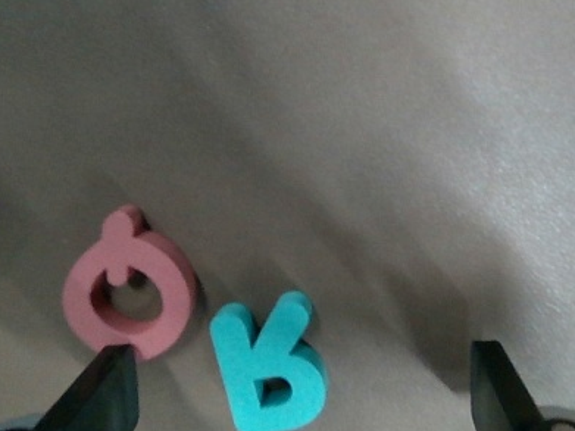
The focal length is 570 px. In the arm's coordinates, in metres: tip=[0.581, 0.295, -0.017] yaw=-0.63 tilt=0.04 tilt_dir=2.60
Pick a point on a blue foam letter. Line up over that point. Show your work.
Blue foam letter: at (253, 358)
Going straight down, the gripper lands at: (305, 350)
Offset right in the image ≈ -0.011 m
Offset up in the image ≈ 0.008 m
Image right, in the arm's axes = (cos(yaw), sin(yaw)) = (cos(-0.63), sin(-0.63)) = (0.808, -0.589)
Image up, in the arm's axes = (-sin(yaw), cos(yaw)) = (0.589, 0.808)
Move = offset right · image right + offset up · image up = -0.011 · (0.808, -0.589) + 0.008 · (0.589, 0.808) = (-0.004, 0.013) m
Target = tip + move = (0.581, 0.295) + (-0.004, 0.013) = (0.577, 0.308) m
Length of the move = √((-0.004)² + 0.013²) = 0.014 m
Lined up to begin with (within 0.02 m)? 0.014 < 0.02, so yes
